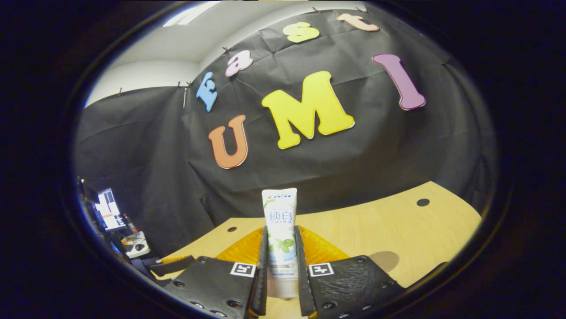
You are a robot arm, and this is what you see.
Weighing point <299, 129> against point <301, 250> for camera distance, the nearer is point <301, 250>.
In the real scene, point <288, 171> and point <259, 189> are separated by 19.3 cm, point to point.
The actual distance between point <301, 250> and point <299, 129> is close to 56.5 cm.
Relative to the camera, point <288, 171> sits at a depth of 63.7 cm.
The distance from point <357, 211> to point <309, 134> is 40.3 cm.
